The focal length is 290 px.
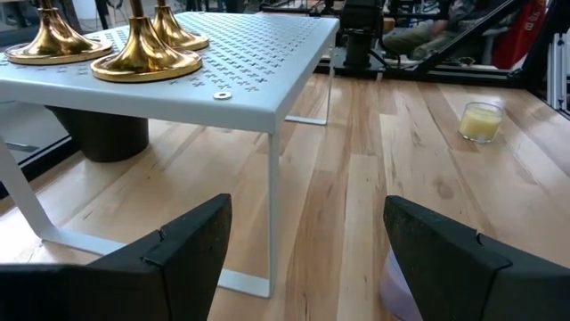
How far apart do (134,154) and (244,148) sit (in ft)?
0.489

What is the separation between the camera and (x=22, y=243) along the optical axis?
268mm

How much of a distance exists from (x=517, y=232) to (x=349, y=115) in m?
0.292

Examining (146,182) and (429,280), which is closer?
(429,280)

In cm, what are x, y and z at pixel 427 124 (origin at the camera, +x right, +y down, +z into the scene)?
(23.0, -6.4, 47.3)

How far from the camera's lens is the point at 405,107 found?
534 millimetres

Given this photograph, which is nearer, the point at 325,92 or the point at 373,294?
the point at 373,294

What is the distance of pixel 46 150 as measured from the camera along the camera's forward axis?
36.4cm

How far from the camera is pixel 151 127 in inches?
18.10

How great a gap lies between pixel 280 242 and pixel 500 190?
0.266m

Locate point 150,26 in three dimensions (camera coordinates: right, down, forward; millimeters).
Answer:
(-85, -86, 179)

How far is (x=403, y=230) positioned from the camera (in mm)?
95

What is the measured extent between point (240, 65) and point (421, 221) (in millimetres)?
159

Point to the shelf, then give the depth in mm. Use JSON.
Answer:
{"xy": [254, 80], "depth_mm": 171}

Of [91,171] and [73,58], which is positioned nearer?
[73,58]

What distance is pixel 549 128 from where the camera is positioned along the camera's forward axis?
1.519ft

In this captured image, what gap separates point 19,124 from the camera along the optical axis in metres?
2.419

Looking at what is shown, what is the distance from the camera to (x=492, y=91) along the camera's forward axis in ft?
2.003
